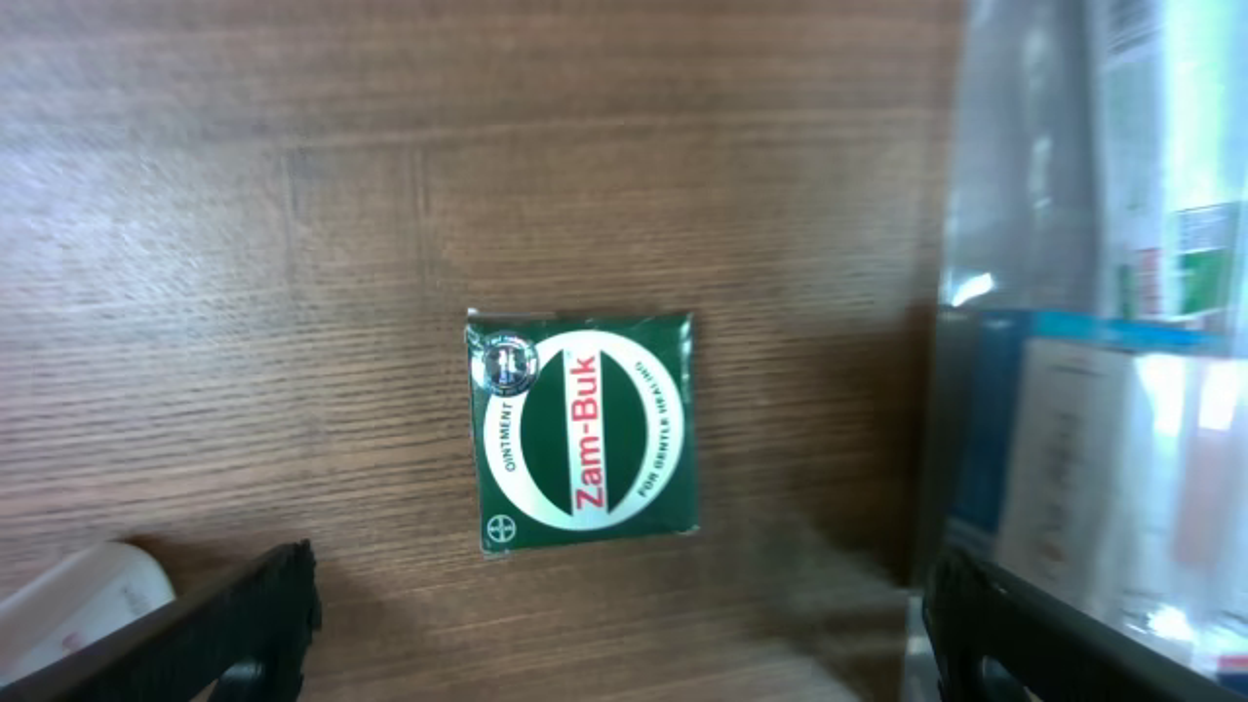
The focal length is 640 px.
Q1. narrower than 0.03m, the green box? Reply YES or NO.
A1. NO

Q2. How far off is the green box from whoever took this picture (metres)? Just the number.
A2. 0.177

